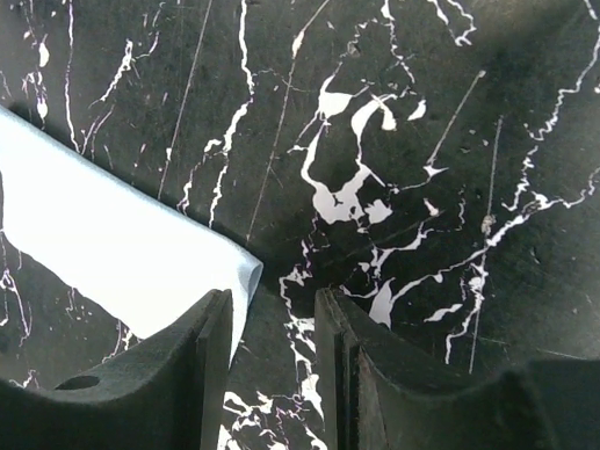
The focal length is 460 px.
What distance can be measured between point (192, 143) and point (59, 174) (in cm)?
7.6

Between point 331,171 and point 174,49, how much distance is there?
6.7 cm

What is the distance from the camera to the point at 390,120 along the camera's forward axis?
0.414ft

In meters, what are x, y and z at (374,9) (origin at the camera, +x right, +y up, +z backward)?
(0.019, 0.055, -0.120)

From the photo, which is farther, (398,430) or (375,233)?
(375,233)

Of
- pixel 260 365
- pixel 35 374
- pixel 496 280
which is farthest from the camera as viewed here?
pixel 35 374

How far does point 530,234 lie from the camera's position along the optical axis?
4.69 inches

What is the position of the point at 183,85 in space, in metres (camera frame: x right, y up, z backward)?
(-0.039, 0.047, -0.153)

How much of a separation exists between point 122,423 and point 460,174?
4.02 inches

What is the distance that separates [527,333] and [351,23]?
3.83 inches

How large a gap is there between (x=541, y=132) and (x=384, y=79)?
41mm

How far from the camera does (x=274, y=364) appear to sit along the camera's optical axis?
174 millimetres

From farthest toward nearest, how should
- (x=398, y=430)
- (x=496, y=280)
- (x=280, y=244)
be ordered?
1. (x=280, y=244)
2. (x=496, y=280)
3. (x=398, y=430)

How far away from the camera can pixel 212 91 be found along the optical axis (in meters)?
0.148

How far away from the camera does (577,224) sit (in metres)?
0.114

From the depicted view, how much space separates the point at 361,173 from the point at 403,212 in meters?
0.017

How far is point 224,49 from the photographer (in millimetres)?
142

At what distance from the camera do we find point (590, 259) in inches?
4.52

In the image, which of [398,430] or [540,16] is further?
[540,16]

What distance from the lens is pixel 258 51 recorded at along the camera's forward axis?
13.7cm

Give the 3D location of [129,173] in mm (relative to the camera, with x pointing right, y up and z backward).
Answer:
(-67, 20, -177)

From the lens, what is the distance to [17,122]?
0.195m

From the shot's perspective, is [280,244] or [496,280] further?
[280,244]
